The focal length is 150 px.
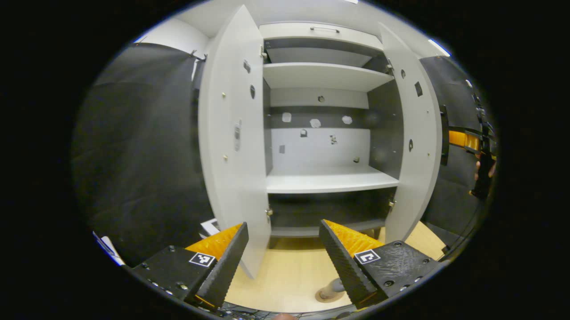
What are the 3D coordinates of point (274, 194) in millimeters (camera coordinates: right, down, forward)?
(-45, 180, 686)

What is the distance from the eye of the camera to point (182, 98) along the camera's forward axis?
2.206 feet

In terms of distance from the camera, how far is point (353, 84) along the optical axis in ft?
1.568

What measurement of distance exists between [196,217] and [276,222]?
718mm

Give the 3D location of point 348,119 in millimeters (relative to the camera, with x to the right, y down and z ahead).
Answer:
(300, -232, 592)

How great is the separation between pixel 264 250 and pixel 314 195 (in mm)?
399

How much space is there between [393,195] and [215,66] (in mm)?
595

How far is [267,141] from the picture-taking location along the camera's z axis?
1.759 ft

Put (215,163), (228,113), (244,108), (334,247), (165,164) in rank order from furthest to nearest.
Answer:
(165,164)
(244,108)
(228,113)
(215,163)
(334,247)

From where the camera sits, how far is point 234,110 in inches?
7.68

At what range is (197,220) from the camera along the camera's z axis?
2.713ft

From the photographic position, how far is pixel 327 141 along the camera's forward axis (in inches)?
24.65

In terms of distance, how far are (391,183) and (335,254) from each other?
0.424m

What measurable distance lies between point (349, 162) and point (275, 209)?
1.416 ft

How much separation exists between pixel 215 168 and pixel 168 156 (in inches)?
30.36

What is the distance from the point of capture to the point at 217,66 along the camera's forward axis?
0.127 m

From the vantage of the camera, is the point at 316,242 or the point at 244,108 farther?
the point at 316,242

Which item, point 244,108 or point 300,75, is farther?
point 300,75

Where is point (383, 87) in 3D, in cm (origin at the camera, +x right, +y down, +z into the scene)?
(40.6, -34.9, 39.4)

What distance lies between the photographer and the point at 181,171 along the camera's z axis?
0.739 metres

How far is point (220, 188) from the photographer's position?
0.162 meters

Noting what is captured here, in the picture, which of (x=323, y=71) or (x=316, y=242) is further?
(x=316, y=242)

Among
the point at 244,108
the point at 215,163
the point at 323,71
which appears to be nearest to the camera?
the point at 215,163
